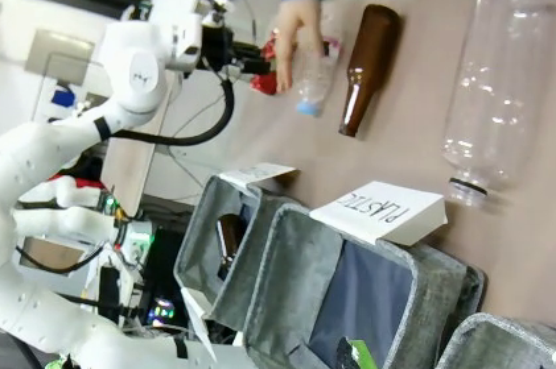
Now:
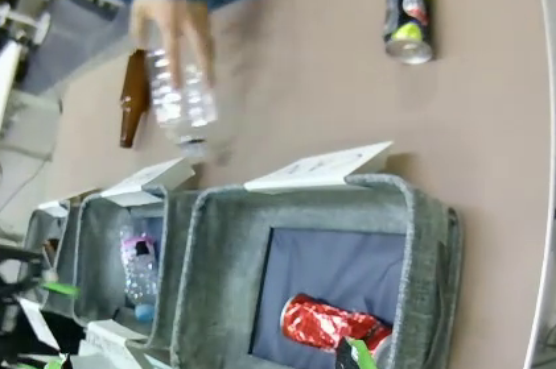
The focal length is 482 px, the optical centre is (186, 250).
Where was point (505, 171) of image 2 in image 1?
out of view
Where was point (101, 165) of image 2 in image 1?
[306, 139]
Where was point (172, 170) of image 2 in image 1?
[419, 216]
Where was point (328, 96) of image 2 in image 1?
out of view
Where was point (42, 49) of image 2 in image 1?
out of view
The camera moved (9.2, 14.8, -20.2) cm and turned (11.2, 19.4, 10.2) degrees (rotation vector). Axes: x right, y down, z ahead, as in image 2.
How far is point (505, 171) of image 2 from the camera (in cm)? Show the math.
Match in image 1: out of view, so can't triangulate
Estimated depth: about 36.3 cm
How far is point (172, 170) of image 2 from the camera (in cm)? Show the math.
Match in image 1: (419, 216)
Lens distortion: too large to triangulate
Estimated depth: about 69.5 cm
